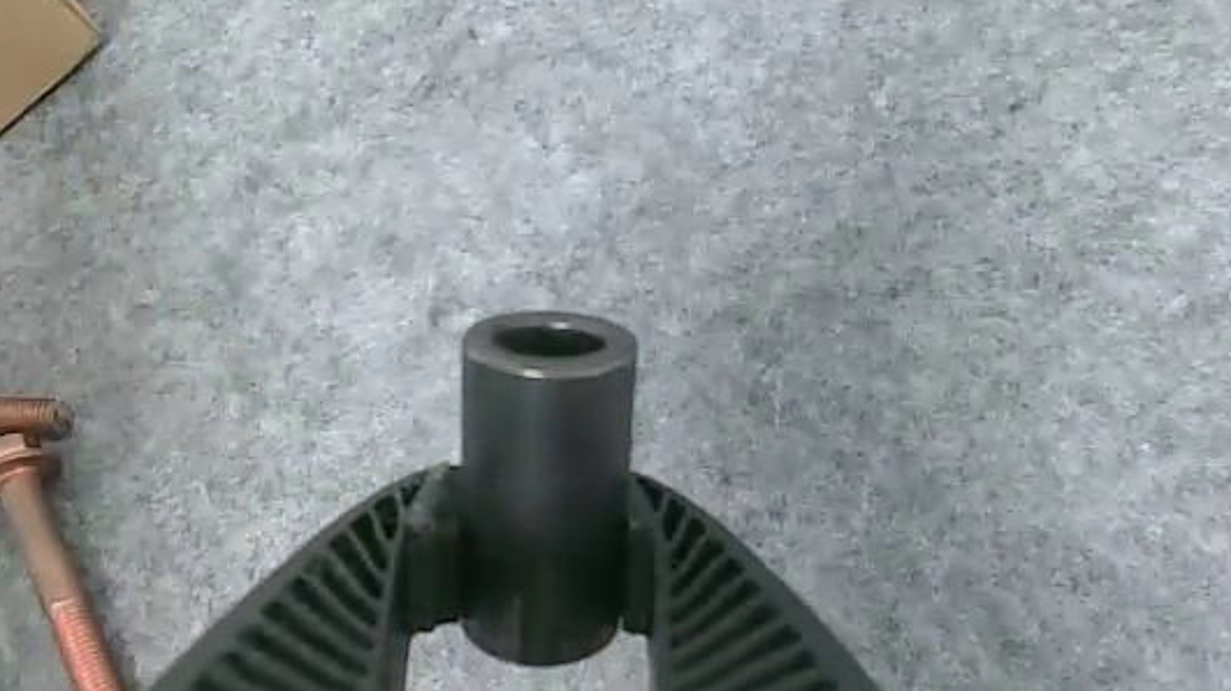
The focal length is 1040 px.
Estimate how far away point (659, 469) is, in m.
0.234
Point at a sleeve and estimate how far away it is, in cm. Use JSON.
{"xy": [545, 441], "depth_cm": 10.9}
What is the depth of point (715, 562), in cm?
11.0
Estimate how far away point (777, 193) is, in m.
0.254
